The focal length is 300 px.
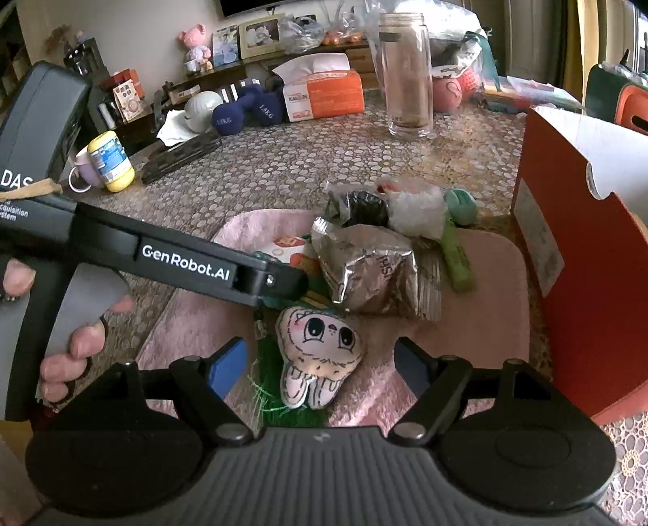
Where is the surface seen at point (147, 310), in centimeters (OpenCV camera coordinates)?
(-16.0, 3.8, 24.6)

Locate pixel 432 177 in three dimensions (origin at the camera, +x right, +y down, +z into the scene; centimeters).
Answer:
(12.3, -10.0, 30.7)

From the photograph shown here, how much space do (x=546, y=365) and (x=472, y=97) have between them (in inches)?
19.91

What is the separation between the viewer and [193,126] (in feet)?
1.713

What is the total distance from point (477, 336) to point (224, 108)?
52.6 centimetres

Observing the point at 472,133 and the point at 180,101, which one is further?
the point at 180,101

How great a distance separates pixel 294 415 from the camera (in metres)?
0.155

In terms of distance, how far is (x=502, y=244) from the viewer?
220 mm

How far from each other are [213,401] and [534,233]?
0.780ft

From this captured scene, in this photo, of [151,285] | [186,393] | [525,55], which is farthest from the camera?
[525,55]

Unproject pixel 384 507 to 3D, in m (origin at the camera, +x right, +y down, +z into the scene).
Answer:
(0.010, 0.037, 0.036)

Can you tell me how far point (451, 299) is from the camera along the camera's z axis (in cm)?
19.4

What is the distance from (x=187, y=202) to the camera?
36.4 centimetres

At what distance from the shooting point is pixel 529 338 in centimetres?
16.1

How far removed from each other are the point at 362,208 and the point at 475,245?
0.323 feet

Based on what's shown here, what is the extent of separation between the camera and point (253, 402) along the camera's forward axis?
0.170m

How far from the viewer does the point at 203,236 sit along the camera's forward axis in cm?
30.3

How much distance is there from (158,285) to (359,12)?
1.849m

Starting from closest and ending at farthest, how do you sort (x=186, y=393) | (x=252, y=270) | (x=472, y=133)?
(x=186, y=393)
(x=252, y=270)
(x=472, y=133)

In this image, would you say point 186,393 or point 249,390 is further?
point 249,390

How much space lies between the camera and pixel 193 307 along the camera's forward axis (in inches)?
9.16

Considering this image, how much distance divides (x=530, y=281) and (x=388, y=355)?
0.423 ft
